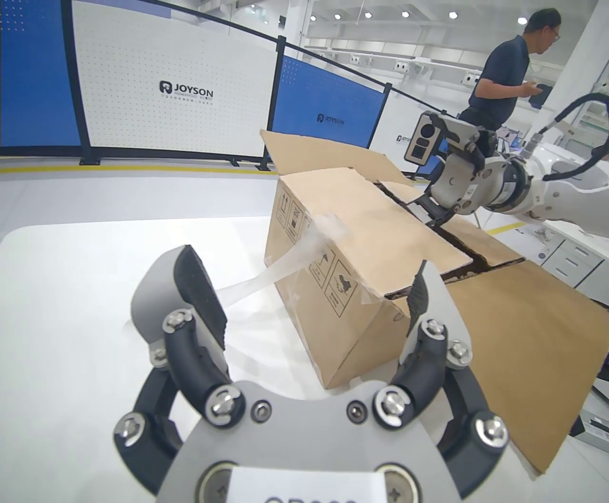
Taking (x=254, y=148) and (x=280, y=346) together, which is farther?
(x=254, y=148)

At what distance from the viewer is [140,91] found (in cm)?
163.6

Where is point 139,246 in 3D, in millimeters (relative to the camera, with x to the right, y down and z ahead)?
(-280, -9, 364)

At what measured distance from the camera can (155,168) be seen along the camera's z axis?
75.59 inches

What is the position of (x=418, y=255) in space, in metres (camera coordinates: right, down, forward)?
(0.109, 0.003, 0.223)

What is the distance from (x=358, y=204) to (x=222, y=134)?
7.722 ft

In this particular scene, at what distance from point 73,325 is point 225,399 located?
31.6 cm

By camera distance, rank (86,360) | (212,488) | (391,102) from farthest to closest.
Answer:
(391,102)
(86,360)
(212,488)

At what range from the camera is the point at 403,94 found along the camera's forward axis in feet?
10.062

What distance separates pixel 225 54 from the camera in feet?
5.872

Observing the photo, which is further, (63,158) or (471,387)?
(63,158)

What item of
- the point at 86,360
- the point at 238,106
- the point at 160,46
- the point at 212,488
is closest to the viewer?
the point at 212,488

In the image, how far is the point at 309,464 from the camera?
1.86 inches

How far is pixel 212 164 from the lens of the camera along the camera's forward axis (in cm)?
229.6

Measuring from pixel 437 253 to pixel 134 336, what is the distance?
35.3 centimetres

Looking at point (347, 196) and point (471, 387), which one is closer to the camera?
point (471, 387)

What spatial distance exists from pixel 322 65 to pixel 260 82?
830mm

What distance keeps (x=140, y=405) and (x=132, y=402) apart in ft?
0.669

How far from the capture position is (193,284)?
0.315 ft

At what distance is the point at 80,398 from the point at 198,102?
2338 millimetres

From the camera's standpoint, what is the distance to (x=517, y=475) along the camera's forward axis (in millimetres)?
222

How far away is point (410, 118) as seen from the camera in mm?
3418

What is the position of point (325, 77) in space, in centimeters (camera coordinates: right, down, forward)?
(17.1, -186.6, 236.6)
